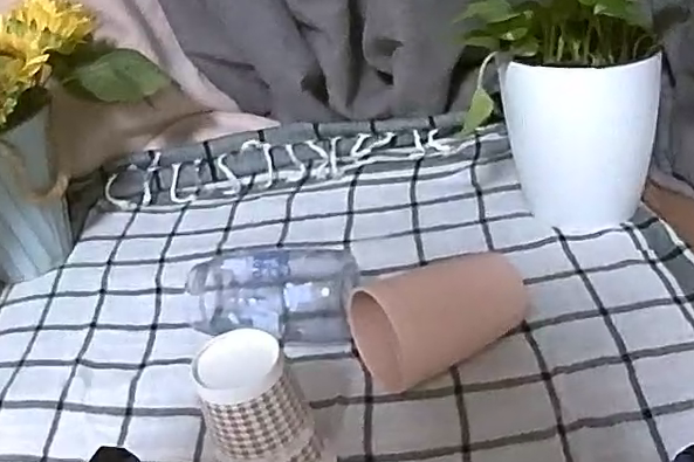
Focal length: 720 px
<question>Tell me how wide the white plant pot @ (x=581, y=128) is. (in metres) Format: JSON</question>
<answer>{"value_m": 0.121}</answer>
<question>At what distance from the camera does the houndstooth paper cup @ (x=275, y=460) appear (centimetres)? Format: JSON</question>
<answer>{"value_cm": 38.7}</answer>
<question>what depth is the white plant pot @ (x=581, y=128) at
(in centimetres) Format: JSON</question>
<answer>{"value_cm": 55.6}</answer>
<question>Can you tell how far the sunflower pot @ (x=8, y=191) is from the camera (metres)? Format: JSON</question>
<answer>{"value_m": 0.612}</answer>
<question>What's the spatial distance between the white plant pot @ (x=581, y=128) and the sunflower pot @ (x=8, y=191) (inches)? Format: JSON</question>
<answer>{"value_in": 20.5}</answer>
